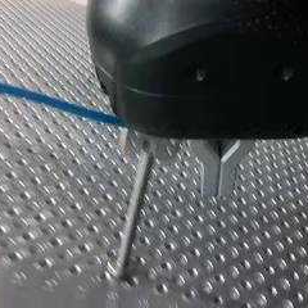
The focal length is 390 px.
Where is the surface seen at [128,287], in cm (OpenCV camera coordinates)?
(-1.7, 9.0, 26.2)

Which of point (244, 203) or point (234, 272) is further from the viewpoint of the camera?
point (244, 203)

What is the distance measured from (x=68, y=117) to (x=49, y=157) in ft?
0.257

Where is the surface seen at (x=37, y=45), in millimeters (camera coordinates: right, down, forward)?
(-166, -156, 587)

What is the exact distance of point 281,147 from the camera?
0.468 m

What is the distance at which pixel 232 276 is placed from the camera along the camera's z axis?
286mm

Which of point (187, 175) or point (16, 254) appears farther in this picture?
point (187, 175)

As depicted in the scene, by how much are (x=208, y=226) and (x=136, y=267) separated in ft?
0.261

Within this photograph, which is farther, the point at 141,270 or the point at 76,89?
the point at 76,89

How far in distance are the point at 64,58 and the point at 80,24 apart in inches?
6.55

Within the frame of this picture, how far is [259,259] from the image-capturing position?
30.8cm

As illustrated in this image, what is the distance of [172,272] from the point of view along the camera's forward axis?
11.00 inches

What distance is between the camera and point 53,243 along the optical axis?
0.285 meters

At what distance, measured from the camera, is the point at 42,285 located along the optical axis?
253 millimetres

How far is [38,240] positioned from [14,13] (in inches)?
20.31

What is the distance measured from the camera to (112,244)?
29.1cm

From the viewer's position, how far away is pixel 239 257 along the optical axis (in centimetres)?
30.4
